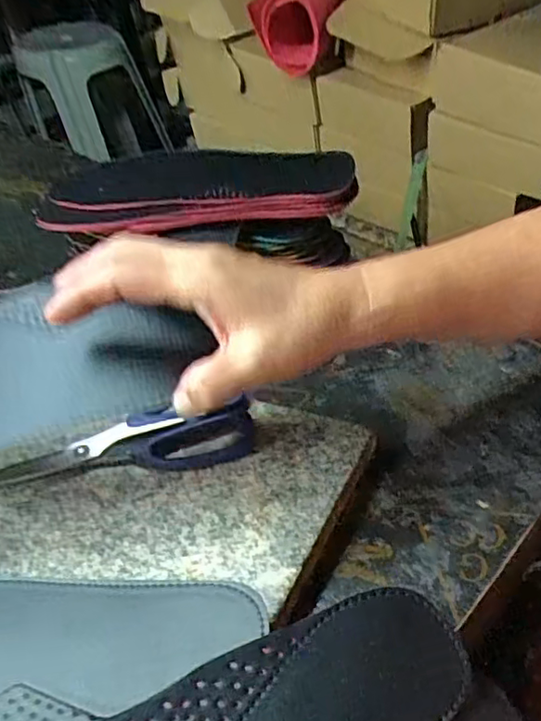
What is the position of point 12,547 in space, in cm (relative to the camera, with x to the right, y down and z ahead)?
(-14.8, 11.6, 37.4)

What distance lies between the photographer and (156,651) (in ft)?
0.902

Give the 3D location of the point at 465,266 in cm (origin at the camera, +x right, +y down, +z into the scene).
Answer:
(10.9, -4.9, 32.6)

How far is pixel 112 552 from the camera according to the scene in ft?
1.162

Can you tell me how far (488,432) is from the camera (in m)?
0.390

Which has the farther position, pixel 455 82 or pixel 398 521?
pixel 455 82

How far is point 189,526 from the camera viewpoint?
1.174ft

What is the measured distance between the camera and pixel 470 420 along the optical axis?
0.401 metres

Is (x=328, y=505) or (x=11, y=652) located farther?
(x=328, y=505)

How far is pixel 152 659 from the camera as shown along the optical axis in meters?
0.272

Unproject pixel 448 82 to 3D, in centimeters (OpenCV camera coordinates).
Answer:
(25.8, -37.0, 88.5)

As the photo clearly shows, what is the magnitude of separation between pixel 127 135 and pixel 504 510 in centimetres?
197.2

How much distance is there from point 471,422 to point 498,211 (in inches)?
26.08

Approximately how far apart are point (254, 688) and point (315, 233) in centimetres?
41.7

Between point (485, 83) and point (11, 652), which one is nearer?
point (11, 652)

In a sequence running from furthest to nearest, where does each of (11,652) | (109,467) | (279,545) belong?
(109,467) > (279,545) > (11,652)

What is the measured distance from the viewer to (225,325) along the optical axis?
0.308m

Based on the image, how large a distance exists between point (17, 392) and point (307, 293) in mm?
171

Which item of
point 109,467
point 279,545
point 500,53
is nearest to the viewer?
point 279,545

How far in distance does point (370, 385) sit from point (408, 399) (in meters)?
0.033

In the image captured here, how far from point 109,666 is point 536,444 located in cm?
28.8

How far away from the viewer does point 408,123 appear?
3.272ft

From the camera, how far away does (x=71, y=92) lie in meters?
2.174
